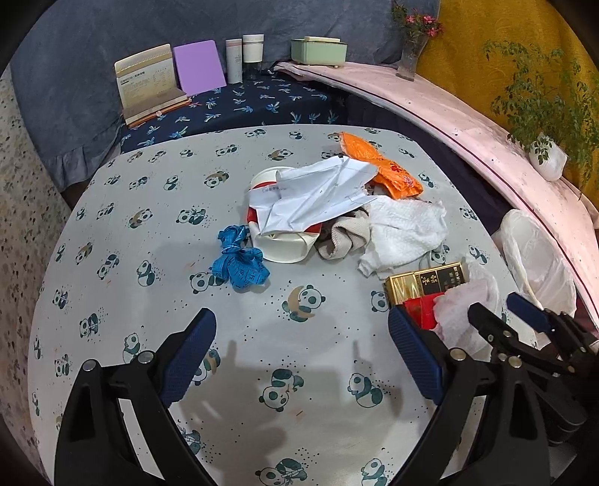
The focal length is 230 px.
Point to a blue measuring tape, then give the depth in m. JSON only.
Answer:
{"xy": [240, 257], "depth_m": 0.191}

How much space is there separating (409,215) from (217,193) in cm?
23.2

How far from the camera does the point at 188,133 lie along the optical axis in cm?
44.3

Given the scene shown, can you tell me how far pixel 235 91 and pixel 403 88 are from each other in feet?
1.923

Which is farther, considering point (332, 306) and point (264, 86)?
point (264, 86)

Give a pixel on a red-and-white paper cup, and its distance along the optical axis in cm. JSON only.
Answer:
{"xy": [285, 246], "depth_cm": 19.5}

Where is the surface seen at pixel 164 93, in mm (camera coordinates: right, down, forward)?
(-449, -494, 542)

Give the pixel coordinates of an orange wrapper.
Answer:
(382, 164)

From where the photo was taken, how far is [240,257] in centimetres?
19.1

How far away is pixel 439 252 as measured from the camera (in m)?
0.231

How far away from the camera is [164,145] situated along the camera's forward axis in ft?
1.164

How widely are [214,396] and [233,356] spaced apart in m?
0.038

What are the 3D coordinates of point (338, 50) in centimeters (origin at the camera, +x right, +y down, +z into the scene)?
(14.2, -72.2, 63.3)

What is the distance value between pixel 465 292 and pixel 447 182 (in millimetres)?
255

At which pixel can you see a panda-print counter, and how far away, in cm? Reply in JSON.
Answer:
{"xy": [124, 239], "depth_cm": 22.0}

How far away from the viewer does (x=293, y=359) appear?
162 millimetres

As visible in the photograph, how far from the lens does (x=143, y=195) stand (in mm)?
267

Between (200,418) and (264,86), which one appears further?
(264,86)

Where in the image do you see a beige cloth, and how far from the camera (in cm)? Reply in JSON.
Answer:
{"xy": [344, 235], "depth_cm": 20.1}

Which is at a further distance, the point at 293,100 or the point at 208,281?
the point at 293,100

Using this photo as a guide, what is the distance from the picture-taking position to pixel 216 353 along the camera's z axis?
6.32 inches

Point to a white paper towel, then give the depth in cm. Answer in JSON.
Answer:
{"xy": [404, 231], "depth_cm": 21.8}

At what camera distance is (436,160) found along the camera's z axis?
560mm
